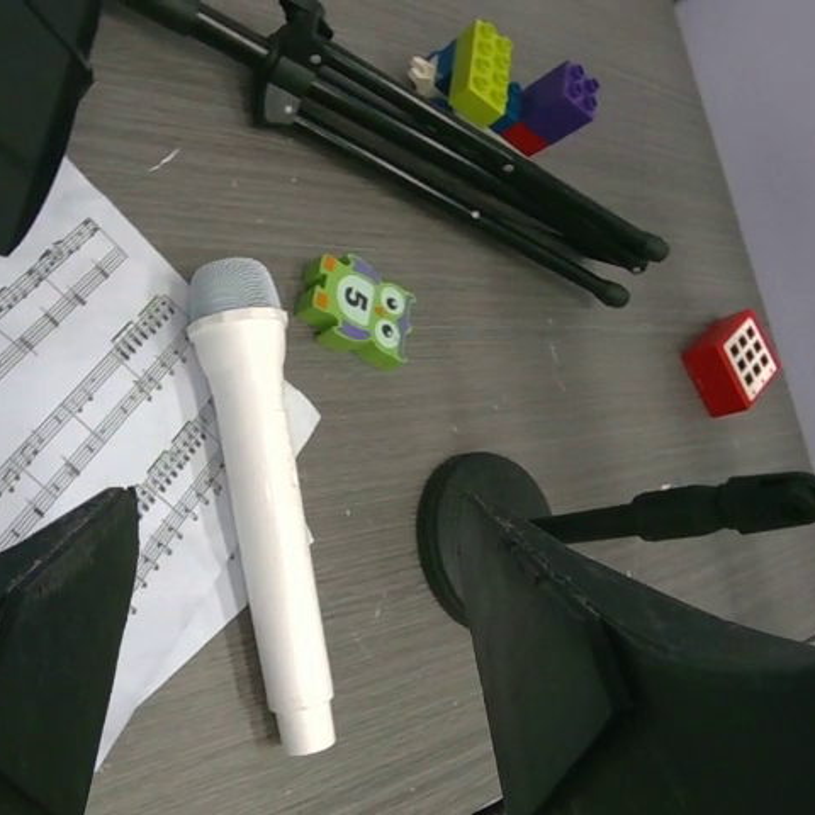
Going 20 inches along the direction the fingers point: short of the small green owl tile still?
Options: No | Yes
No

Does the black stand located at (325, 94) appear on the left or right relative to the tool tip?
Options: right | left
right

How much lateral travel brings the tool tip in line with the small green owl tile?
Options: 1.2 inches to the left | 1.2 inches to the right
1.2 inches to the right

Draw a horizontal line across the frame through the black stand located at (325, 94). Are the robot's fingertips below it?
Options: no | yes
yes

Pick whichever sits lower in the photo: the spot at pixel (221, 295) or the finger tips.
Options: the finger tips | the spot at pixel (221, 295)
the finger tips

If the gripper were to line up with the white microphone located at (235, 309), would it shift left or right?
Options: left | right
left

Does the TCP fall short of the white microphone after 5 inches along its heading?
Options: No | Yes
Yes

